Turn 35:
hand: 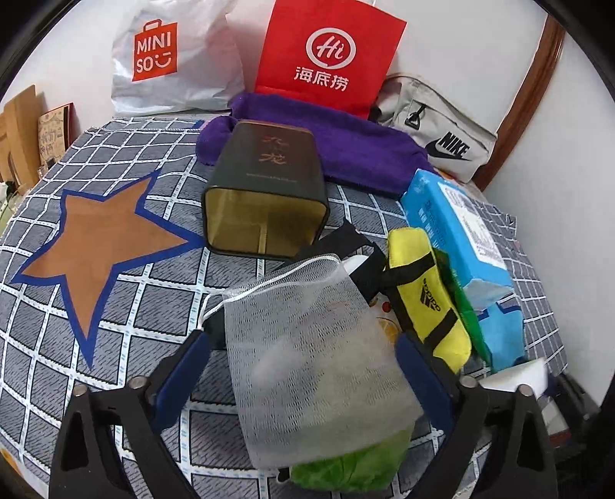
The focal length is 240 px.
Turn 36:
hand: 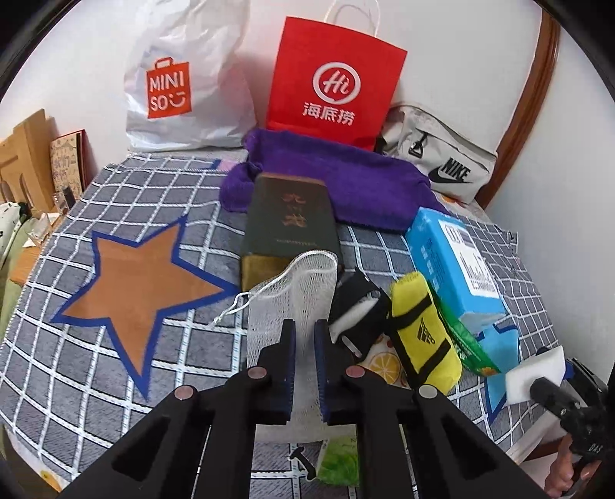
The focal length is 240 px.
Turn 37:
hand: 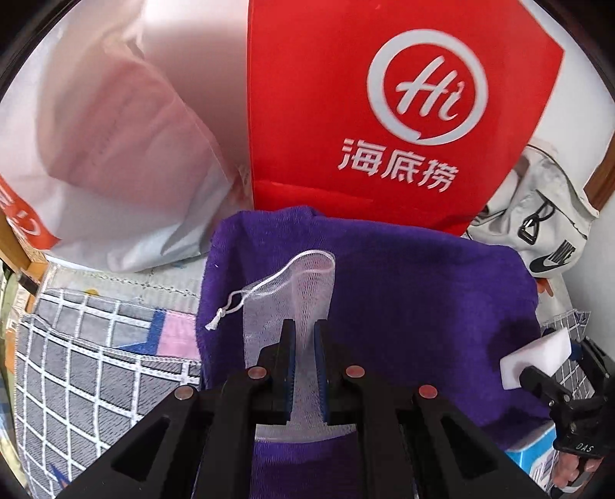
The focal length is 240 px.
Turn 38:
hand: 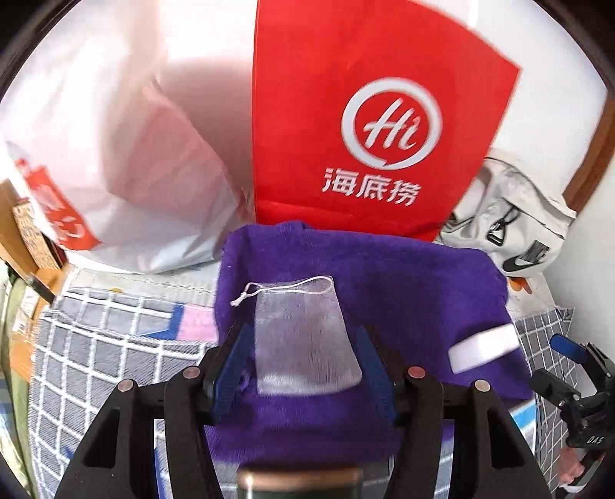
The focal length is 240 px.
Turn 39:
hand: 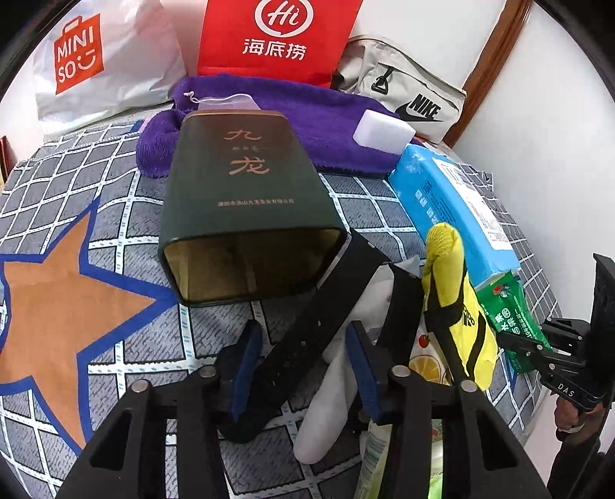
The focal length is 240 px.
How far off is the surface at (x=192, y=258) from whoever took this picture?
8.6 cm

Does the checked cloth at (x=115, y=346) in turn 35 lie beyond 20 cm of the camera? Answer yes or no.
No

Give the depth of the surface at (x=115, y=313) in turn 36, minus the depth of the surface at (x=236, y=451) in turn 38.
4.0 cm

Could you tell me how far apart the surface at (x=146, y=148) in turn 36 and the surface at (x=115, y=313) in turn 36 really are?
33.2 cm

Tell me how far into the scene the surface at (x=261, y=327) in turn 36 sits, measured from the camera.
13.8 cm

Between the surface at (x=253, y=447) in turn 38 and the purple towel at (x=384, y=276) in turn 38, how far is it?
21.4 cm

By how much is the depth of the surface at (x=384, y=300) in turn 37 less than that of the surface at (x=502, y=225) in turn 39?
13.1 cm

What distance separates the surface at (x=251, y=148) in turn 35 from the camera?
15.4 cm

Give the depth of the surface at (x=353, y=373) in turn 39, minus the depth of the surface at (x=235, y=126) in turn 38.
-15.0 cm

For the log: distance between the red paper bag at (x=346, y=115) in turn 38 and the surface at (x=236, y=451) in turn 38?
25.5 cm

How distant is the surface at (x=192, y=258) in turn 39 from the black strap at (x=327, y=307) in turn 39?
6.6 cm

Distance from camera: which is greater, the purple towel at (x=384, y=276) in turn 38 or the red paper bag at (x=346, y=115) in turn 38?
The purple towel

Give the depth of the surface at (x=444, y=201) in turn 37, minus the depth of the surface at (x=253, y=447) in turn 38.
4.9 cm

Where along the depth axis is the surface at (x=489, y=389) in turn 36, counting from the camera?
18.8 cm

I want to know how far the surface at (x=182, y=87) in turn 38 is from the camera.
19.5 cm

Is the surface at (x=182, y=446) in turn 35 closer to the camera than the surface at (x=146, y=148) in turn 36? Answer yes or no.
Yes

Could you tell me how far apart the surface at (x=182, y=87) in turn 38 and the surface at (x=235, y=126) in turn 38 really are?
9.1 cm

